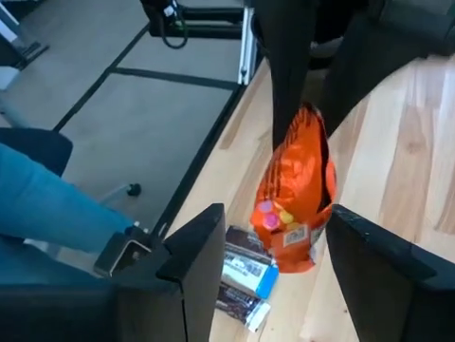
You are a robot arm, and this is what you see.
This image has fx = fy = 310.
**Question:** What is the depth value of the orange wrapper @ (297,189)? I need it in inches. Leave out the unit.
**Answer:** 4.0

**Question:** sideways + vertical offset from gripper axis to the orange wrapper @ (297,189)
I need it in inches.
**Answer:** right by 0.2, then up by 0.5

